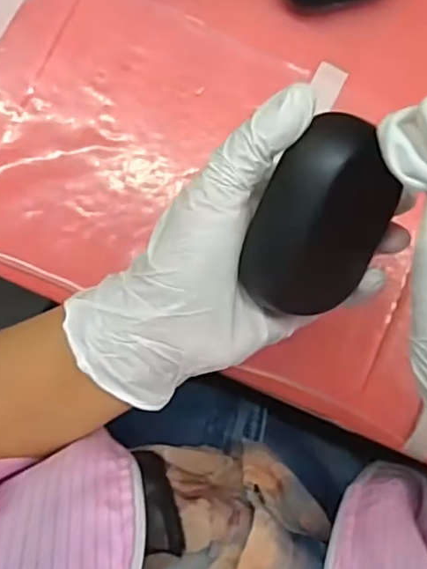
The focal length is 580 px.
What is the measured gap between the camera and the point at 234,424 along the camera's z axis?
0.42m

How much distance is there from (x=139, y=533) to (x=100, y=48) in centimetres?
28.5

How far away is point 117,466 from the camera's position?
27.7 centimetres

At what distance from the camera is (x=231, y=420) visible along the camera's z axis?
1.381ft

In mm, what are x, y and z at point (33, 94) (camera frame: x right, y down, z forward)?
(-111, -120, 363)

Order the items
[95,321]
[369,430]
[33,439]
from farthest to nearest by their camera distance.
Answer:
[369,430] → [33,439] → [95,321]

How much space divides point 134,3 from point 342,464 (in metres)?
0.37

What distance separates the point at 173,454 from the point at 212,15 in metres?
0.27

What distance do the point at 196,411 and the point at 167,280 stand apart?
206mm

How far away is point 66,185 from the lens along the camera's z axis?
0.36m

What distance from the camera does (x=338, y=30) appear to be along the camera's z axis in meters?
0.36

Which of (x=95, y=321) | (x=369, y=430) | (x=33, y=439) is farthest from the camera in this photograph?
(x=369, y=430)

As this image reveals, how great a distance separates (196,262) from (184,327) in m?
0.03

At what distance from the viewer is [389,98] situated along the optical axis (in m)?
0.37

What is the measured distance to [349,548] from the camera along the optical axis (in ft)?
0.93

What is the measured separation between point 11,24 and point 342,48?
213 mm

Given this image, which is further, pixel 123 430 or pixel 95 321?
pixel 123 430

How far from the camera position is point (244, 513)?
0.888 ft

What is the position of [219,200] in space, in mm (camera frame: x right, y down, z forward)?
(3, -34, 227)

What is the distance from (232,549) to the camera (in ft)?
0.84

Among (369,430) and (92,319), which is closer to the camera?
(92,319)

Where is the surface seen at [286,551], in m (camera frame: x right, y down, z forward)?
(0.033, 0.117, 0.264)
